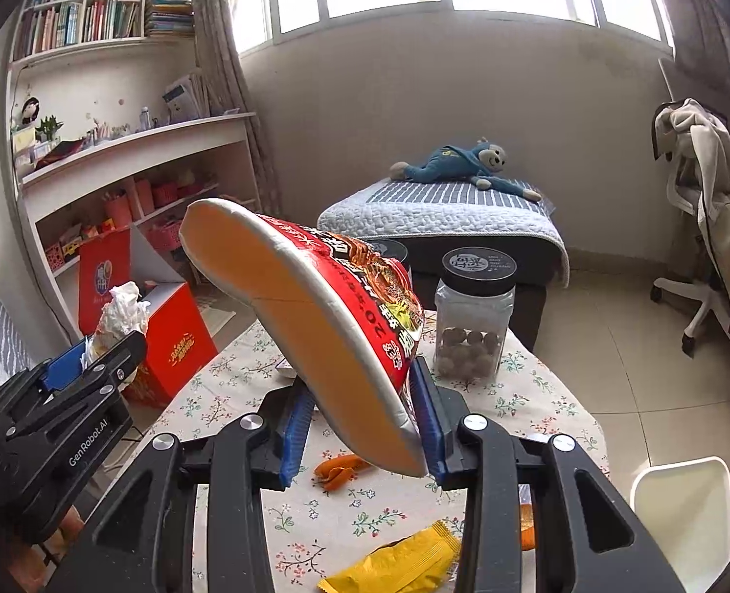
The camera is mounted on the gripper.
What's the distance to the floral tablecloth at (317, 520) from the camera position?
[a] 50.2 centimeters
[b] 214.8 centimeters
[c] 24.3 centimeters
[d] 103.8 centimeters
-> c
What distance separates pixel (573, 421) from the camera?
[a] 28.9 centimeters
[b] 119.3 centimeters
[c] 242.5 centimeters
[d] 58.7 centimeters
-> a
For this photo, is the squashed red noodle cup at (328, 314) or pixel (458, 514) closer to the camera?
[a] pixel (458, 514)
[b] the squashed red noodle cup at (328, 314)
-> b
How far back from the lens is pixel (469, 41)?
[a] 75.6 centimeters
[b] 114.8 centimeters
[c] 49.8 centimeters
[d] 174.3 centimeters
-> a
